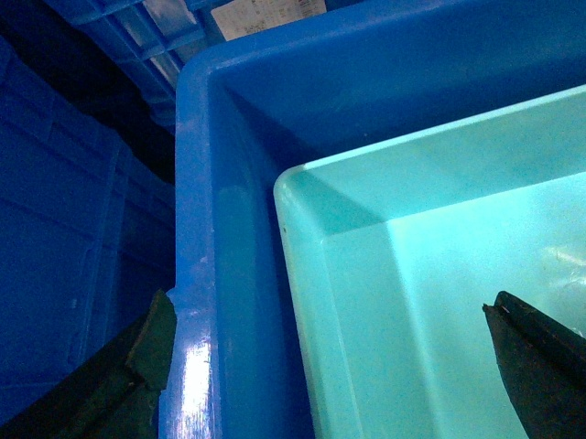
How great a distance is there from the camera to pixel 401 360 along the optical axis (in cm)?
25.1

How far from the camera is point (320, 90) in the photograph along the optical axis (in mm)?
191

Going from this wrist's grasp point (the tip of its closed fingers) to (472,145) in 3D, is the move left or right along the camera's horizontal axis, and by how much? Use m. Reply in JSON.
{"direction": "right", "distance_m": 0.089}

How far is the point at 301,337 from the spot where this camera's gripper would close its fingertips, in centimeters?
8.5

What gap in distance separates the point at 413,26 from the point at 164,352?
0.543 ft

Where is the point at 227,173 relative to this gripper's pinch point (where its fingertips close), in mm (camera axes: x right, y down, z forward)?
(-42, -48, 68)

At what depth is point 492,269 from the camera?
0.261 metres

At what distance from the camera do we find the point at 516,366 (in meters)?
0.089

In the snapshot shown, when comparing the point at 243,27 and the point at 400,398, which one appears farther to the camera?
the point at 243,27

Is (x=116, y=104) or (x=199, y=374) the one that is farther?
(x=116, y=104)

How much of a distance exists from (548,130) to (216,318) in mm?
210

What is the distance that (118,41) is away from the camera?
0.316 m

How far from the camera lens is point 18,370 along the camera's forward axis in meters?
0.282

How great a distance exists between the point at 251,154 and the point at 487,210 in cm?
18.2

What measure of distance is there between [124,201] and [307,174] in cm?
29.6

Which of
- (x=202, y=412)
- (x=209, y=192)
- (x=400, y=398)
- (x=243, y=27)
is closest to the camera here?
(x=202, y=412)

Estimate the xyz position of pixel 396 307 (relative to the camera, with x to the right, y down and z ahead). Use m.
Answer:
(0.067, 0.056, 0.265)

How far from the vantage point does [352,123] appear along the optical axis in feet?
0.702

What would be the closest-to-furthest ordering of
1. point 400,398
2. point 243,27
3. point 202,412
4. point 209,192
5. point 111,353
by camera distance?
point 111,353 → point 202,412 → point 209,192 → point 400,398 → point 243,27

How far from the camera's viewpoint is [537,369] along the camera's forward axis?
0.082 m

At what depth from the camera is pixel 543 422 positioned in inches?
3.21

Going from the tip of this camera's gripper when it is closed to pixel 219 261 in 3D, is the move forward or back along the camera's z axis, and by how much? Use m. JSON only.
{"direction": "forward", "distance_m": 0.040}

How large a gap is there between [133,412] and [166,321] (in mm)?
21

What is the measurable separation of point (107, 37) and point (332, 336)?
0.304 metres

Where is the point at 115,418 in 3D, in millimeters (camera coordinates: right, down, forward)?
(-36, 36, 71)

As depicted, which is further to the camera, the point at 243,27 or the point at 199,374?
the point at 243,27

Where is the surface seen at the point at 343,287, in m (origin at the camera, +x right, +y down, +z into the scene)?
(0.031, 0.043, 0.275)
